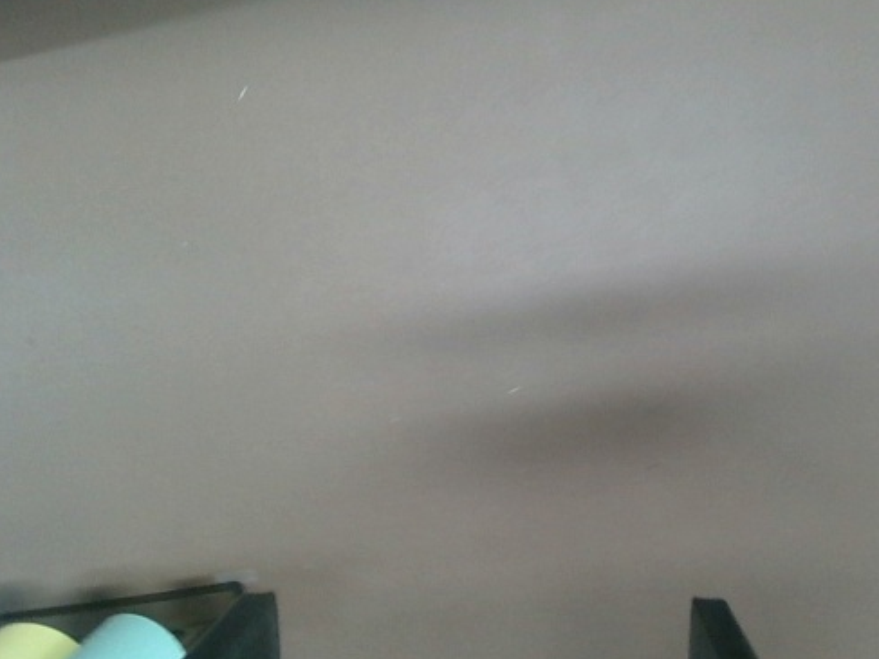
side offset from the jaws to the yellow cup:
12.3 inches to the left
the yellow cup offset from the gripper tips along pointing direction:
10.2 inches
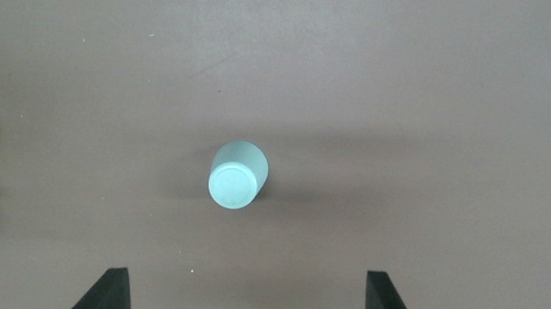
side offset from the jaws to the light blue cup:
1.2 inches to the left
the light blue cup offset from the gripper tips along pointing direction:
11.6 inches
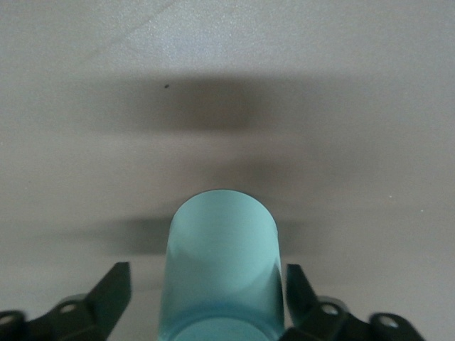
side offset from the jaws to the light blue cup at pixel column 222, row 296:
0.3 inches to the right
